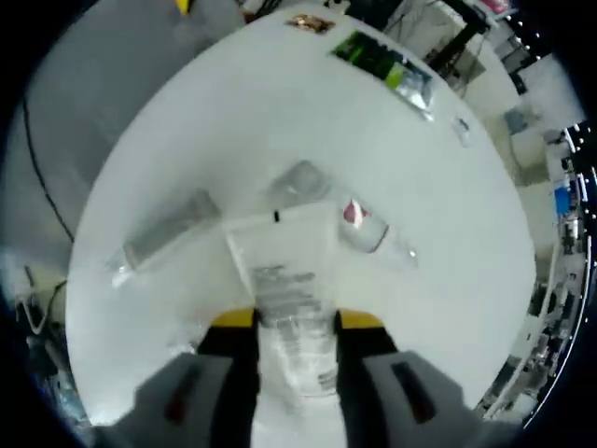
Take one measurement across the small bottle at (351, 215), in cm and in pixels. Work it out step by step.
Physical span ≈ 2.5 cm
Endpoints: (341, 230), (361, 202)
Span in the image = √((361 − 341)² + (230 − 202)²) = 34 px
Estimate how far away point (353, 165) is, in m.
0.165
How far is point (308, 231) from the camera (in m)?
0.088
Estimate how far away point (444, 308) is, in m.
0.175
